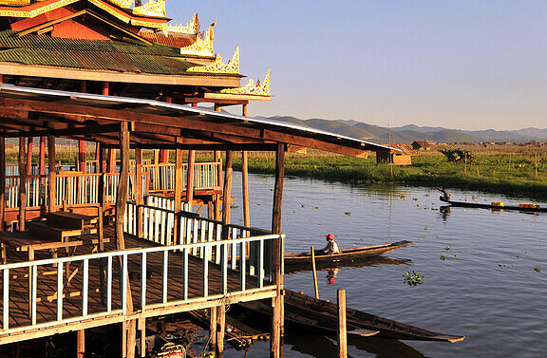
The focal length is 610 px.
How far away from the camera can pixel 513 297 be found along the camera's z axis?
20.2 metres

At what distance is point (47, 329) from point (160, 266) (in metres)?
4.28

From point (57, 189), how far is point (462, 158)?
55.4m

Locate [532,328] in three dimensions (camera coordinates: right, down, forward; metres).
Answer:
(6.90, 3.97, 17.24)

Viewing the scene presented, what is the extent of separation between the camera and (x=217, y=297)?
9957mm

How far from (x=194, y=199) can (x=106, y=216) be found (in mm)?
4217

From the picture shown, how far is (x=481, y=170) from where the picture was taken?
60318mm

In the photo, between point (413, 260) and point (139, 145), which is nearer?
point (139, 145)

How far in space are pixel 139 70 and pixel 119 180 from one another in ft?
24.5

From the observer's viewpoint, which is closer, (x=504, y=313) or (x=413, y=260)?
(x=504, y=313)

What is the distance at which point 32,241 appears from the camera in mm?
10315

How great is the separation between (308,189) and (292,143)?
1776 inches

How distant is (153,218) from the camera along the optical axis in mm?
12978

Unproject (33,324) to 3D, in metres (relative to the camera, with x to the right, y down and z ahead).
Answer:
(-3.16, 1.91, 7.92)

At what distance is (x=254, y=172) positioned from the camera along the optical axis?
74.2 metres

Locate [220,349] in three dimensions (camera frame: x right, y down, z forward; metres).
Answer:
(-1.08, 3.40, 12.34)

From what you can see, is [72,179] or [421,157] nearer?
[72,179]

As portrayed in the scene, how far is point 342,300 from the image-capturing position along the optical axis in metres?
12.8

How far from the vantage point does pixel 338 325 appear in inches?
522

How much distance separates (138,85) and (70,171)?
11.0 feet

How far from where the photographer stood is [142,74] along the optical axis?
15746 mm

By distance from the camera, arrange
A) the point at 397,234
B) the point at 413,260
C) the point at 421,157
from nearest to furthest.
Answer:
the point at 413,260 < the point at 397,234 < the point at 421,157

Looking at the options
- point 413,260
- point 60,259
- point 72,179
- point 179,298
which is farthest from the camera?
point 413,260
